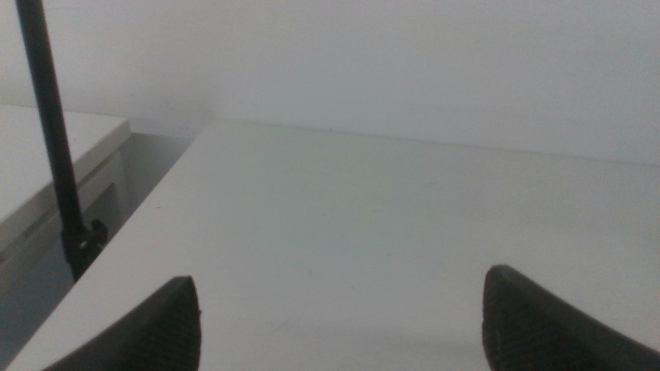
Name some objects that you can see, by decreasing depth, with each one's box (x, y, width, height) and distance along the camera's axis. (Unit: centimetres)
black metal pole: [15, 0, 92, 280], 45.7 cm
white table: [0, 105, 130, 190], 41.5 cm
white table: [9, 124, 651, 247], 40.0 cm

